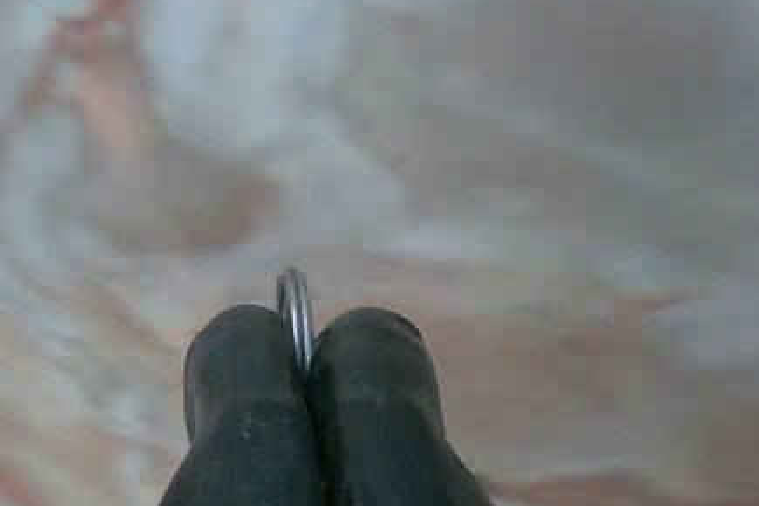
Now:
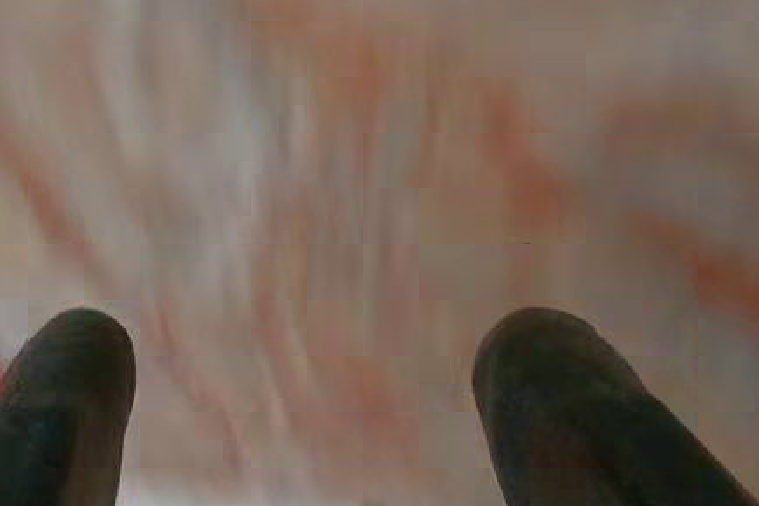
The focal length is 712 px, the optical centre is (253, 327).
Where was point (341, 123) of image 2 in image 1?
hidden
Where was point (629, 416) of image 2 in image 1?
on the gripper
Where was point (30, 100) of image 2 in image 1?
[55, 482]
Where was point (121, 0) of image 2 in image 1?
[122, 418]
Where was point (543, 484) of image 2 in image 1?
on the gripper
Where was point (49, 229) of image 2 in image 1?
out of view
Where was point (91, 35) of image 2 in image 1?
[101, 440]
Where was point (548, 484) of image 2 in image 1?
on the gripper
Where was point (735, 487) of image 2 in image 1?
on the gripper
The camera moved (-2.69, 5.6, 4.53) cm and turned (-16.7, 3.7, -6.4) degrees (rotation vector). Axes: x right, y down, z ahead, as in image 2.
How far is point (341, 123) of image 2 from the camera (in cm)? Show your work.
In image 1: hidden, so can't triangulate
Depth: about 25.4 cm
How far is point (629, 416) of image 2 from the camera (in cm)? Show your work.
In image 1: it moves with the camera, so can't triangulate
Depth: about 7.2 cm
